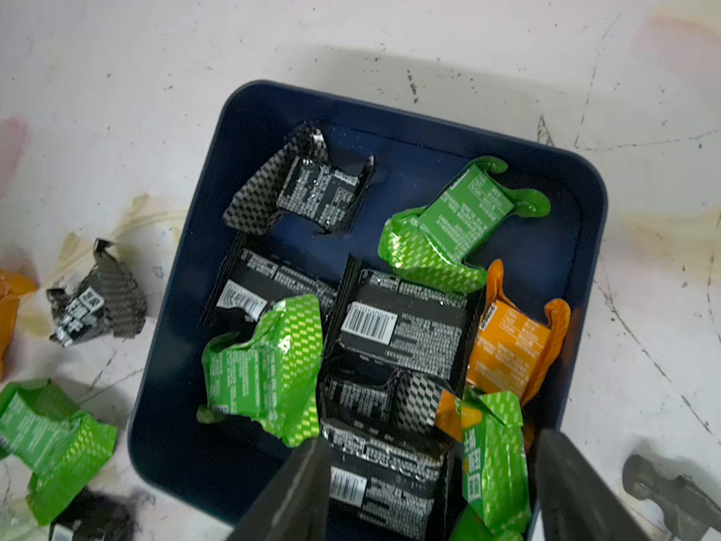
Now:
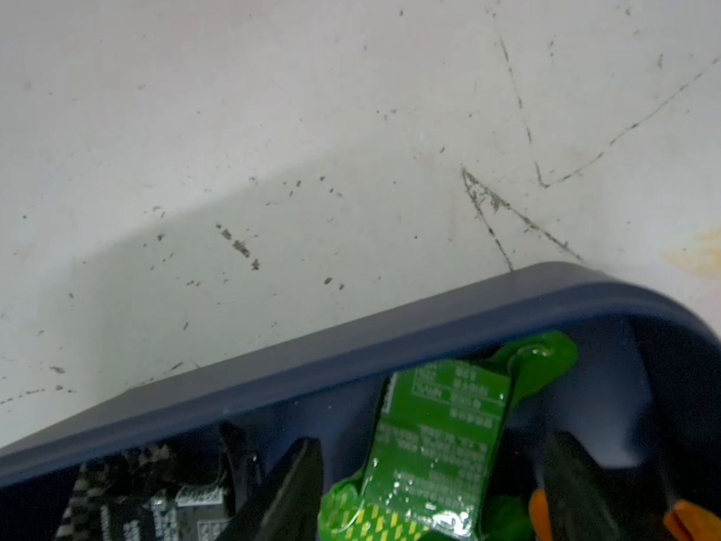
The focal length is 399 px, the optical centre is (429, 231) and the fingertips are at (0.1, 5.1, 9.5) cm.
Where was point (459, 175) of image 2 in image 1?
[538, 118]
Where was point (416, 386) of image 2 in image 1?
[471, 185]
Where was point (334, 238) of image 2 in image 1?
[461, 111]
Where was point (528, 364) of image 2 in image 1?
[524, 207]
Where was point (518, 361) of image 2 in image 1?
[521, 204]
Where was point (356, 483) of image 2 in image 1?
[417, 214]
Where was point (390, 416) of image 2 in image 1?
[452, 191]
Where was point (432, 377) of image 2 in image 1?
[480, 185]
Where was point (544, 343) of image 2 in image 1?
[537, 202]
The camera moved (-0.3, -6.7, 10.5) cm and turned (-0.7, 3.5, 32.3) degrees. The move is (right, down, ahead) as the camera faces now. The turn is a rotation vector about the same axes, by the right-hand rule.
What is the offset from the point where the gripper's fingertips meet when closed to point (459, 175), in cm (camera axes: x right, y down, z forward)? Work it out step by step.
In image 1: (538, 118)
Lens distortion: small, but non-square pixels can throw off triangulation
Depth: about 12.5 cm
Right of the camera: about 0.9 cm
Down from the camera: about -1.6 cm
From the fingertips = (right, down, depth) - fingertips = (0.9, -1.6, 12.5) - (0.1, 5.1, 9.5) = (0.8, -6.7, 3.0) cm
If I closed now, would that point be between the fingertips? no
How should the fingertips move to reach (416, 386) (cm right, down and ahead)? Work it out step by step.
In image 1: (471, 185)
Lens distortion: small
Corrected for the turn = (471, 185) rotated by (0.7, -3.5, -32.3) degrees = (415, 172)
Shift in y = 172 - 386 = -214 px
Pixels from centre = 172 - 231 = -59 px
Depth = (focal length * move down - pixels from centre * move ahead) / shift = (399 * (-6.7) - (-59) * 10.5) / (-214) = (-2673.3 - (-619.5)) / (-214) = -2053.8 / (-214) = 9.6 cm
Right of the camera: about -0.3 cm
Down from the camera: about 3.5 cm
From the fingertips = (right, down, depth) - fingertips = (-0.3, 3.5, 9.6) - (0.1, 5.1, 9.5) = (-0.4, -1.6, 0.1) cm
If I closed now, would that point be between the fingertips? maybe
